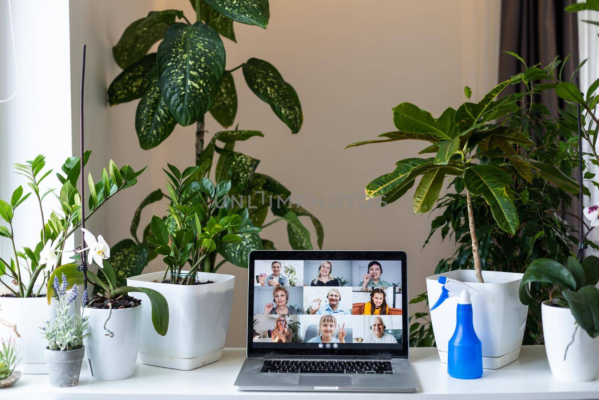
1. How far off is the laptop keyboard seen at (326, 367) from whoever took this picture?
157.6 centimeters
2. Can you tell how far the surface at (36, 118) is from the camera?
186.9 centimeters
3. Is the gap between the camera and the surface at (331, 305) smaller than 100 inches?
Yes
